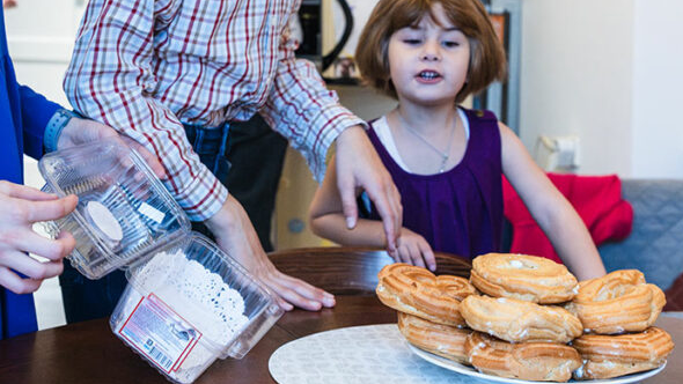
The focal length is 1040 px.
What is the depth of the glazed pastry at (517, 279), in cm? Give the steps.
Edge pixels: (471, 269), (578, 287)
Actual span ≈ 10.5 cm
Span in pixels = sqrt((578 - 471)^2 + (287 - 269)^2) = 109 px
Distance from the camera = focal length * actual span / span in pixels = 1040 * 10.5 / 109 = 100.2 cm
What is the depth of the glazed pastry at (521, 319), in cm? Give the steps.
Edge pixels: (459, 311), (582, 332)
Actual span ≈ 11.8 cm
Span in pixels = sqrt((582 - 459)^2 + (332 - 311)^2) = 125 px
Distance from the camera = focal length * actual span / span in pixels = 1040 * 11.8 / 125 = 98.2 cm
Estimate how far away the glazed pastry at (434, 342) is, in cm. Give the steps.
Edge pixels: (398, 329), (467, 347)
Actual span ≈ 7.0 cm
Span in pixels = sqrt((467 - 398)^2 + (347 - 329)^2) = 71 px
Distance from the camera = focal length * actual span / span in pixels = 1040 * 7.0 / 71 = 102.5 cm
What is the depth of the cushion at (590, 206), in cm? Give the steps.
Edge pixels: (504, 215), (634, 215)
Actual span ≈ 30.4 cm
Span in pixels = 634 - 504 = 130 px
Distance from the camera = focal length * actual span / span in pixels = 1040 * 30.4 / 130 = 243.2 cm
